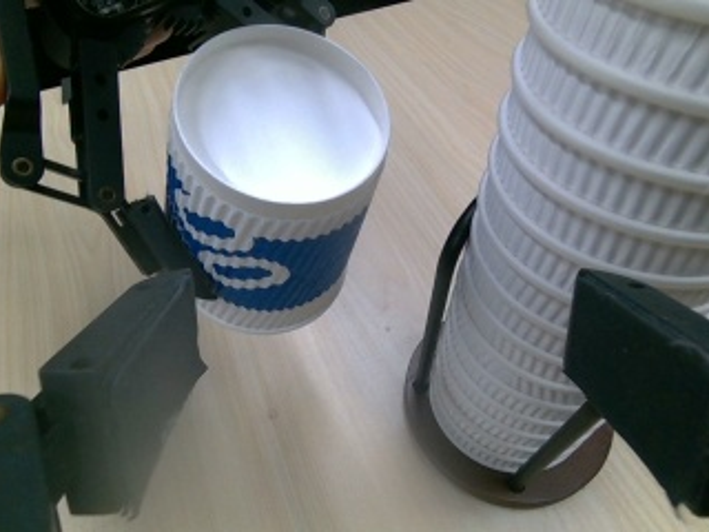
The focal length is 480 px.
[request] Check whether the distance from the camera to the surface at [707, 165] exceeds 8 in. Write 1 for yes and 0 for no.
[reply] 0
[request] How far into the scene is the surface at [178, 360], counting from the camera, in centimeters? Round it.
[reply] 8 cm
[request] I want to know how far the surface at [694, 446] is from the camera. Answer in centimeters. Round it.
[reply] 7 cm
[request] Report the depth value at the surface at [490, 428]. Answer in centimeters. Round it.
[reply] 21 cm
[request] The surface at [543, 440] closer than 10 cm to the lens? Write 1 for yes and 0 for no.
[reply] 0
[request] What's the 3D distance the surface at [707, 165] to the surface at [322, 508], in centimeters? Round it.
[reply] 21 cm
